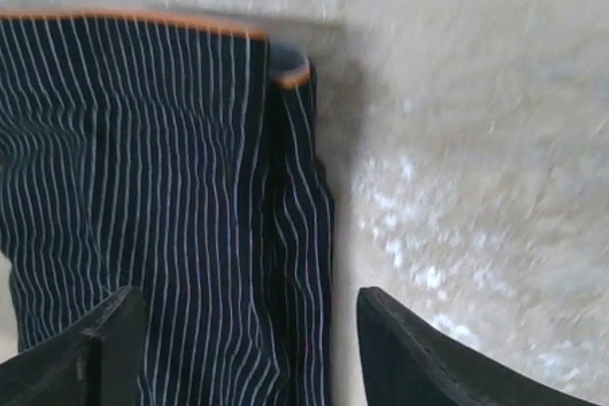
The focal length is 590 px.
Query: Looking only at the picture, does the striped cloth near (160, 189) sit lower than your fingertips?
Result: No.
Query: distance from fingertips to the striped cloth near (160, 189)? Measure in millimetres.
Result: 85 mm.
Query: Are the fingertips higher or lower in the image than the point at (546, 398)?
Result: Higher.
